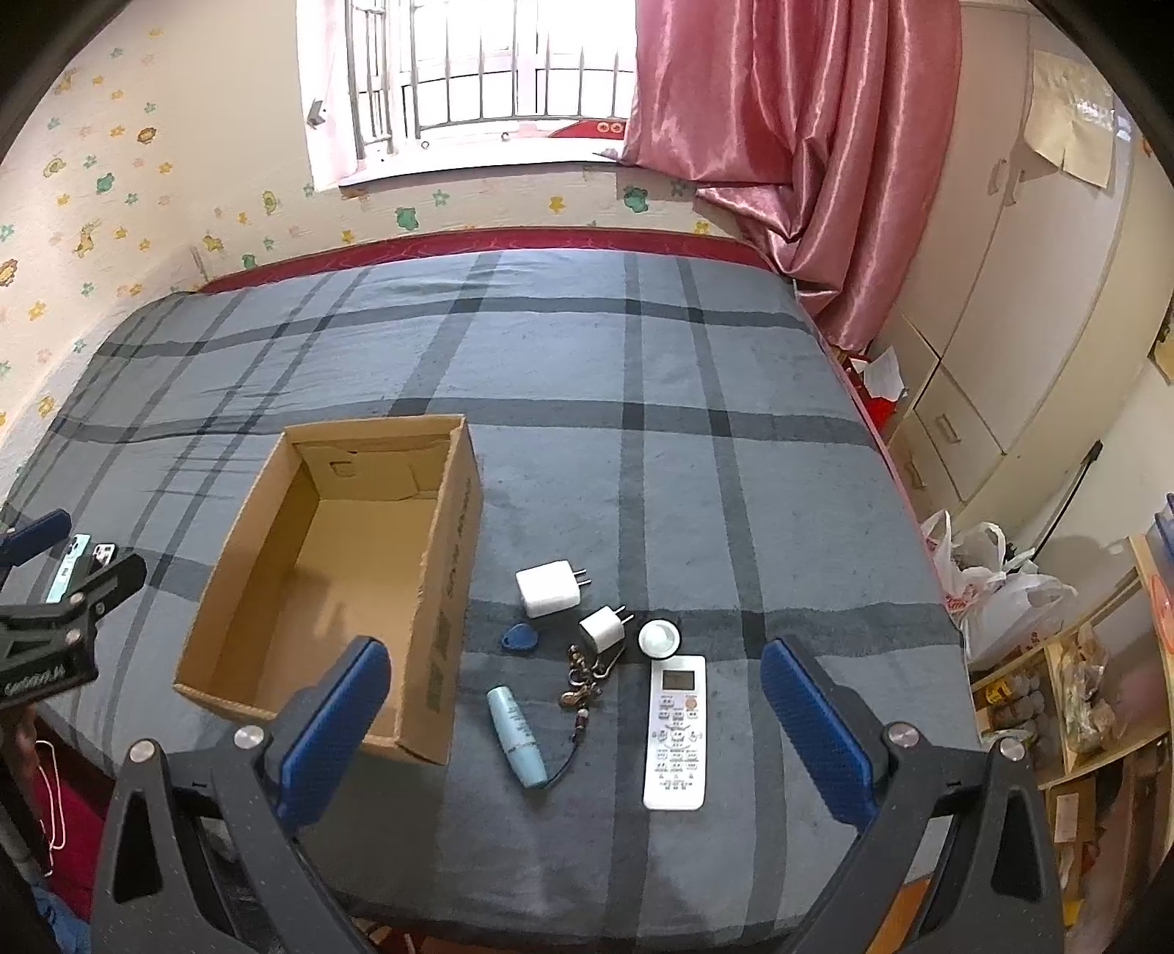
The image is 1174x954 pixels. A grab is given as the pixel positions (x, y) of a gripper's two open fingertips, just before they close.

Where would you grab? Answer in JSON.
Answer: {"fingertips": [[487, 743], [554, 746]]}

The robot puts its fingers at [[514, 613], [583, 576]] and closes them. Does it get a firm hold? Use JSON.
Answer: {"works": true}

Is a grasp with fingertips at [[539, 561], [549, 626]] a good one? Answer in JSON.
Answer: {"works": true}

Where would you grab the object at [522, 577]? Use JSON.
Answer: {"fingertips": [[511, 601], [585, 580]]}

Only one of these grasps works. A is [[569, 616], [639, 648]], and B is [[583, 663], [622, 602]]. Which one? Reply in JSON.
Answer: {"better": "B", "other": "blocked"}

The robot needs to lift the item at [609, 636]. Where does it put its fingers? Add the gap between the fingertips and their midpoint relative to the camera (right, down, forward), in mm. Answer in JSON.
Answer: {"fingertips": [[578, 647], [625, 616]], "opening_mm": 52, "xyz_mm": [20, 108, 391]}

